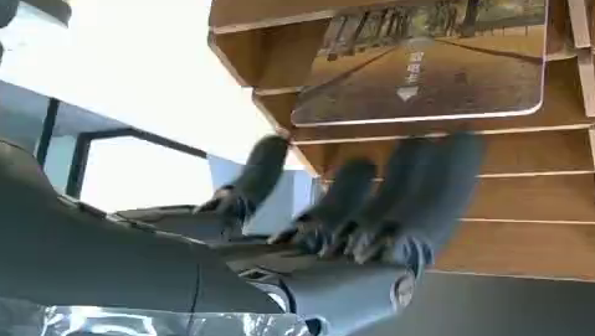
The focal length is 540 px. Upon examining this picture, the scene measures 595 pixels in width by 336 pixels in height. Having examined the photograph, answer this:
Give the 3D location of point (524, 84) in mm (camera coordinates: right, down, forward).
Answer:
(44, -16, 98)

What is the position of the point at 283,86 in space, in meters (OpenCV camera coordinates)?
(-0.004, -0.026, 0.173)

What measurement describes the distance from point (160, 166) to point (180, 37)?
3365 mm

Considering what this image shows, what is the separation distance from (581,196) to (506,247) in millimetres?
45

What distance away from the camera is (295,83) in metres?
0.170

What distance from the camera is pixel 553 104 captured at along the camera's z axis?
0.478 ft

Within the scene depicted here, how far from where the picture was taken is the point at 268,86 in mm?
177

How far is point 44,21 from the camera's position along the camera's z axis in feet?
1.006

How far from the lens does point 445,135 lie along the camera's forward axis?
0.158m

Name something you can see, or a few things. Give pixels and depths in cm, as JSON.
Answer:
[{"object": "picture card", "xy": [422, 70], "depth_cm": 11.2}]

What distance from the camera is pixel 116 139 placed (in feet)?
11.780

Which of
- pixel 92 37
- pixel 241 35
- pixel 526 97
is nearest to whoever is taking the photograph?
pixel 526 97

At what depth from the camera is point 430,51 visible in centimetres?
11.4

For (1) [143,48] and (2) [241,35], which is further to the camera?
(1) [143,48]

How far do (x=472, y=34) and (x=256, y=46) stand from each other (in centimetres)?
8.5

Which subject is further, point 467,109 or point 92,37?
point 92,37

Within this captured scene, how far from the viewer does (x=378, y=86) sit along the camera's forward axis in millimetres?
115
